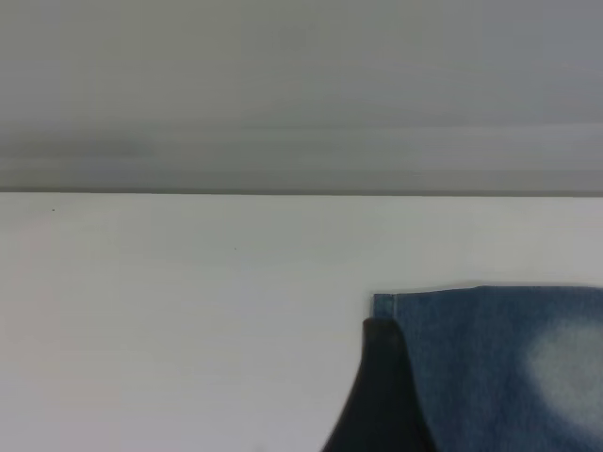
[request] Depth of pixel 231,113 from the viewer? (in centimeters) Digits only.
[reply] 50.9
[request] Depth of pixel 416,415 from the viewer? (in centimeters) Digits only.
[reply] 8.9
[request] Depth of pixel 123,230 from the viewer? (in centimeters) Digits only.
[reply] 50.8
[request] Depth of pixel 366,14 from the viewer? (in centimeters) Digits only.
[reply] 42.2
